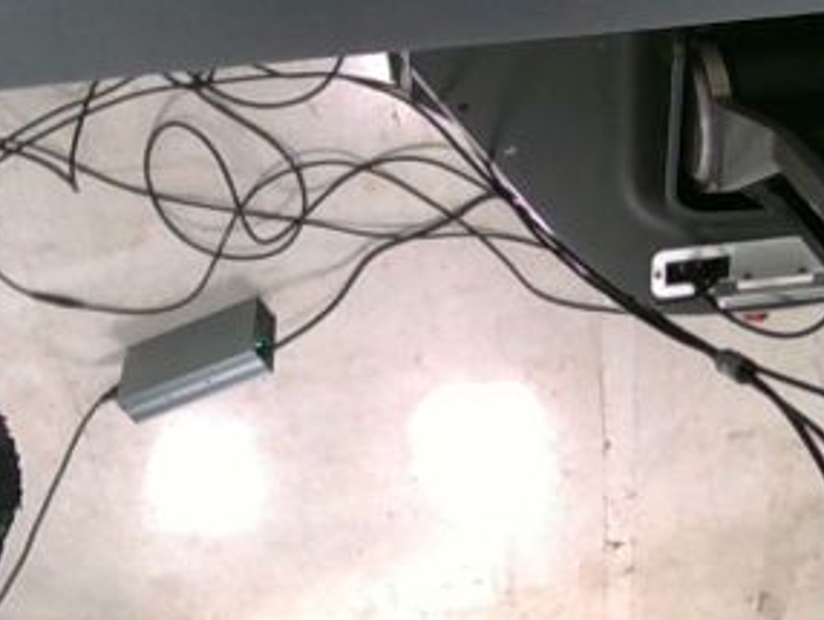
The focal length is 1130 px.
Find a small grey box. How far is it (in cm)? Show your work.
Location: (194, 361)
Opposite edges: (120, 388), (274, 330)
Apparent span = sqrt((274 - 120)**2 + (388 - 330)**2) = 165 px
Physical span ~ 21.5 cm
Distance from the camera = focal length * physical span / apparent span = 1130 * 21.5 / 165 = 147.2 cm
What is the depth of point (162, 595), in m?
1.837
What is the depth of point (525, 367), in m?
1.544
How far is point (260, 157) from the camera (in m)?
1.302
